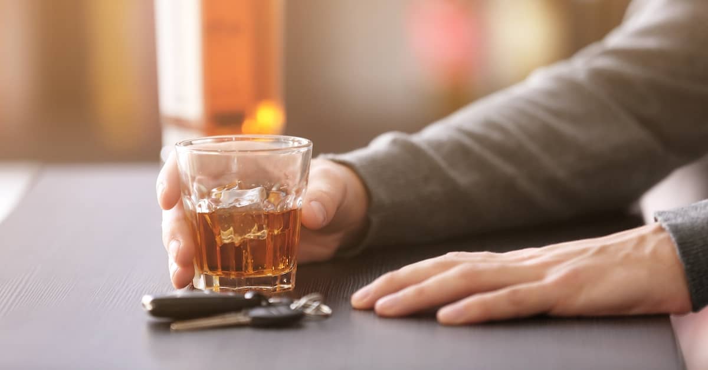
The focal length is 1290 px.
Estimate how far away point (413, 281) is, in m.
0.768
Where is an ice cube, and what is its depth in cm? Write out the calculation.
Location: (238, 197)
Endpoints: (210, 197), (266, 197)
Size in pixels = 266 − 210 = 56 px
Physical size ≈ 3.5 cm
Distance = focal length × physical size ÷ size in pixels = 1290 × 3.5 ÷ 56 = 80.6 cm
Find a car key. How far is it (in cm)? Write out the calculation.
Location: (202, 303)
Endpoints: (144, 306), (291, 300)
Size in pixels = √((291 − 144)² + (306 − 300)²) = 147 px
Physical size ≈ 8.4 cm
Distance = focal length × physical size ÷ size in pixels = 1290 × 8.4 ÷ 147 = 73.7 cm
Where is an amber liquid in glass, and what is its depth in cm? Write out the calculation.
Location: (247, 243)
Endpoints: (197, 245), (298, 239)
Size in pixels = √((298 − 197)² + (245 − 239)²) = 101 px
Physical size ≈ 6.3 cm
Distance = focal length × physical size ÷ size in pixels = 1290 × 6.3 ÷ 101 = 80.5 cm
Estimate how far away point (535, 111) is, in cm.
108.0
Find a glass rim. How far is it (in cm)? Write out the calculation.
Location: (245, 136)
Endpoints: (174, 145), (311, 142)
Size in pixels = √((311 − 174)² + (145 − 142)²) = 137 px
Physical size ≈ 8.7 cm
Distance = focal length × physical size ÷ size in pixels = 1290 × 8.7 ÷ 137 = 81.9 cm
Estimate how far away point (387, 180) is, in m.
0.965
